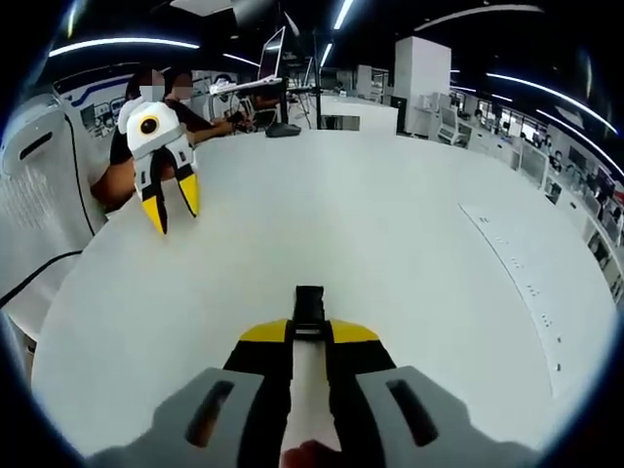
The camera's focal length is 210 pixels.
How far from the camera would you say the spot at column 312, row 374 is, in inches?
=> 4.0
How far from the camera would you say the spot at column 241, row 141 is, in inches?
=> 20.2
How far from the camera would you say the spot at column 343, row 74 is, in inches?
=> 168.9
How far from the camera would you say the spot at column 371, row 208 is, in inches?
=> 9.3
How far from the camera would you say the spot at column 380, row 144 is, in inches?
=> 18.3
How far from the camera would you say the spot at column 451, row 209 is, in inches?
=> 9.3
